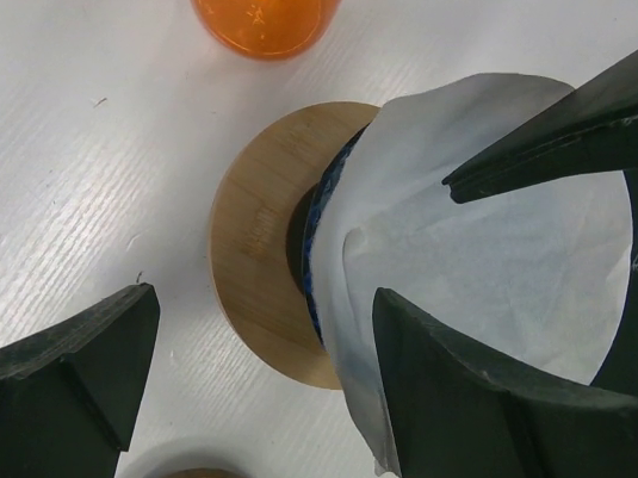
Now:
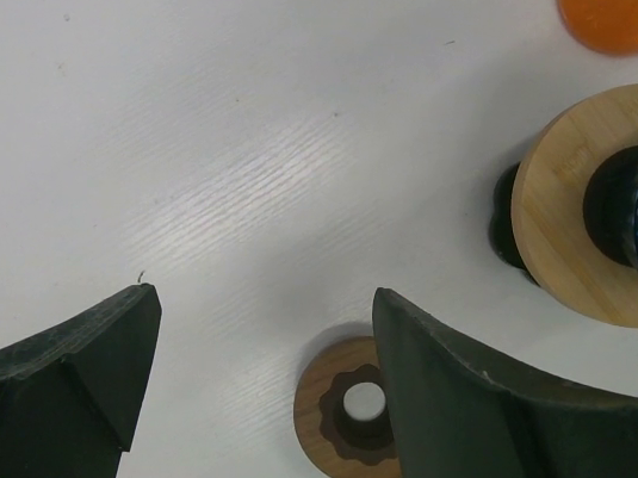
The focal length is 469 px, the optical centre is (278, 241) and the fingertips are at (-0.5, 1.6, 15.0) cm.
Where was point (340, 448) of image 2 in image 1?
out of view
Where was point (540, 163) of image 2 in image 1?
[223, 249]
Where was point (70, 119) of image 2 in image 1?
out of view
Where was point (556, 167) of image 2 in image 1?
[242, 245]
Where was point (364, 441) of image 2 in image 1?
out of view
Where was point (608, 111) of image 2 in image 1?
[271, 156]
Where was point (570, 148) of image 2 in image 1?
[248, 216]
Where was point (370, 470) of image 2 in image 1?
out of view
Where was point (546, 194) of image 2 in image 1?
[247, 282]
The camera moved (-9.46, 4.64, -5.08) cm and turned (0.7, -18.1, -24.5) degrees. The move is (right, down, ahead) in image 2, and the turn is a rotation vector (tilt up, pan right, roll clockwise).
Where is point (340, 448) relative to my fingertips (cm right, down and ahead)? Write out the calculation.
Same point in image 1: out of view, so can't triangulate
Estimated depth ≈ 30.6 cm
Right of the camera = (x − centre x) × depth ÷ focal length = (340 − 278) × 30.6 ÷ 469 = 4.0 cm
Down from the camera = (y − centre y) × depth ÷ focal length = (448 − 241) × 30.6 ÷ 469 = 13.5 cm
Offset = (right, down, depth) − fingertips = (4.0, 13.5, 30.6) − (-0.5, 1.6, 15.0) = (4.5, 11.9, 15.6) cm
If I closed now, would that point be between the fingertips? no
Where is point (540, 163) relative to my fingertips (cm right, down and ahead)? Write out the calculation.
Same point in image 1: (223, 249)
Lens distortion: small
With the camera's turn undone = (223, 249) rotated by (-0.7, 18.1, 24.5) degrees = (369, 263)
Parallax in x = 369 − 540 = -171 px
Pixels from centre = 369 − 278 = 91 px
Depth = (focal length × move right − pixels from centre × move ahead) ÷ parallax = (469 × (-9.46) − 91 × (-5.08)) ÷ (-171) = (-4436.74 − (-462.28)) ÷ (-171) = -3974.46 ÷ (-171) = 23.2 cm
Right of the camera ≈ 13.1 cm
Down from the camera ≈ -3.9 cm
Offset = (right, down, depth) − fingertips = (13.1, -3.9, 23.2) − (-0.5, 1.6, 15.0) = (13.6, -5.5, 8.2) cm
If I closed now, would that point be between the fingertips? no
